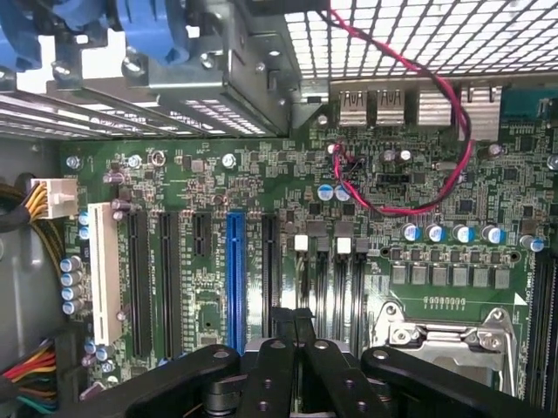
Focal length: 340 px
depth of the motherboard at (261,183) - 0.197 meters
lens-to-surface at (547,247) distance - 0.176 meters
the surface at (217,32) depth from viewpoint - 0.084 meters
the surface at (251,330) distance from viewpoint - 0.206 meters
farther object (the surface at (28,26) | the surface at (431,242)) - the surface at (431,242)
